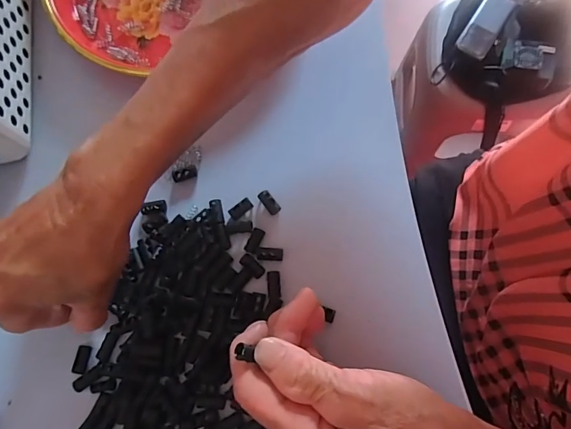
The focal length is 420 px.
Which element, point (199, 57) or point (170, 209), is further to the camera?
point (170, 209)

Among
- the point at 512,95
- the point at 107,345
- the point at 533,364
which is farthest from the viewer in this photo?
the point at 512,95

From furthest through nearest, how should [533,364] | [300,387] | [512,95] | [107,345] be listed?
[512,95]
[533,364]
[107,345]
[300,387]

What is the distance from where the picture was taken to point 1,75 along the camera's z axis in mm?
308

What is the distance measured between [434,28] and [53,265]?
0.802m

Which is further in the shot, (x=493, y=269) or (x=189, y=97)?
(x=493, y=269)

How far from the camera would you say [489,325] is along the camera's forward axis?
352 millimetres

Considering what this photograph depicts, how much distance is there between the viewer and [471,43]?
71.4 centimetres

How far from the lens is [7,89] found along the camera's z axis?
1.028ft

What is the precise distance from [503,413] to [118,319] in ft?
1.049

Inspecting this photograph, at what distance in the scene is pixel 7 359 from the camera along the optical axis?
29.8 cm

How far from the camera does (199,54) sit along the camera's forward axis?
21.7cm

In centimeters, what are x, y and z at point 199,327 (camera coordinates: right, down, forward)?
(-5.8, 7.7, 28.6)

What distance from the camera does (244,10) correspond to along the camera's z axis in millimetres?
211

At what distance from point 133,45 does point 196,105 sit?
0.172m

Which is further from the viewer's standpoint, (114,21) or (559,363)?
(114,21)

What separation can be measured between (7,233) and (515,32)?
83.7cm

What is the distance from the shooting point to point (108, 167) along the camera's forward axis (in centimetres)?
21.2

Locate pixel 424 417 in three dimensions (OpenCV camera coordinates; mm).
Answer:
(64, 93, 193)

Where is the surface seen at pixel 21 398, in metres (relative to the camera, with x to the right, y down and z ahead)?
(-0.182, 0.127, 0.290)

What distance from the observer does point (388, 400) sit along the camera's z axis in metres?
0.194

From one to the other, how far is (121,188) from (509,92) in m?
0.698

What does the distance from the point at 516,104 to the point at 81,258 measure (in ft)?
2.438
